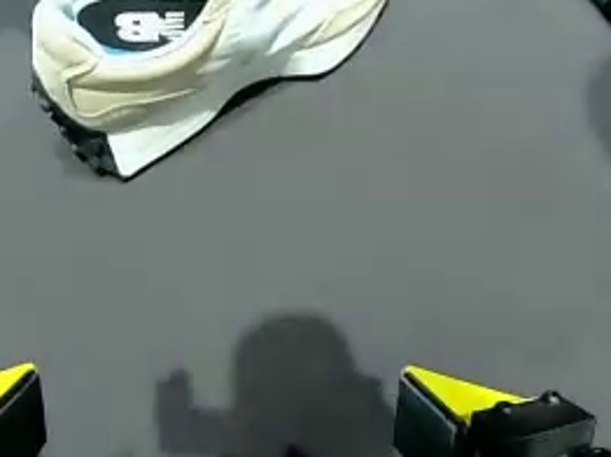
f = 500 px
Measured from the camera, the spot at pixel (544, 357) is 29.3cm away.
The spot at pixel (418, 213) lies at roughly 31.6cm from the camera.
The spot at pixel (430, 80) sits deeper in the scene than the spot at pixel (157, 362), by 8.1cm.
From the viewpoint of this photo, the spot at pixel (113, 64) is 22.8cm away.
